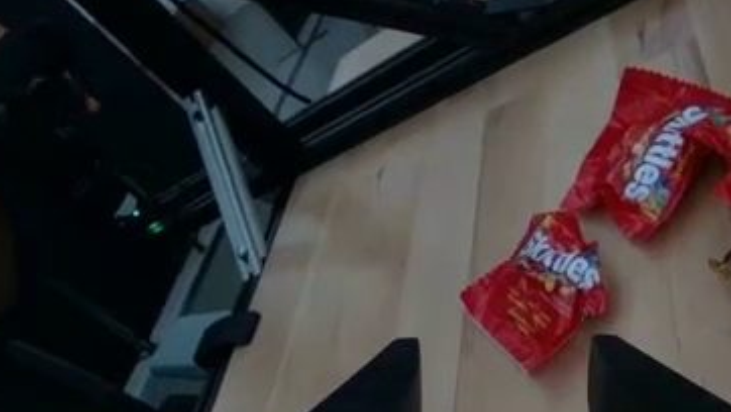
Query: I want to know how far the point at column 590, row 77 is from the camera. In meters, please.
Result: The range from the camera to the point at column 590, row 77 is 0.390 m.
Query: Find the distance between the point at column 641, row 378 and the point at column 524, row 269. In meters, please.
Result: distance from the point at column 641, row 378 to the point at column 524, row 269 is roughly 0.220 m
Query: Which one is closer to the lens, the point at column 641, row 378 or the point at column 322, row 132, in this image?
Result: Weighing the point at column 641, row 378 against the point at column 322, row 132 for camera distance, the nearer is the point at column 641, row 378.
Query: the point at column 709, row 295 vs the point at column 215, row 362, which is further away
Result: As for the point at column 709, row 295 and the point at column 215, row 362, the farther away is the point at column 215, row 362.
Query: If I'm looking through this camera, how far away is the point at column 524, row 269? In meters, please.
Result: The scene depth at the point at column 524, row 269 is 0.298 m.
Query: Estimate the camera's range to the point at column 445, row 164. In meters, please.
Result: From the lens, the point at column 445, row 164 is about 0.435 m away.
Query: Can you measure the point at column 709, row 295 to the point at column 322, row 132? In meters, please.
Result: The point at column 322, row 132 lies at a distance from the point at column 709, row 295 of about 0.373 m.
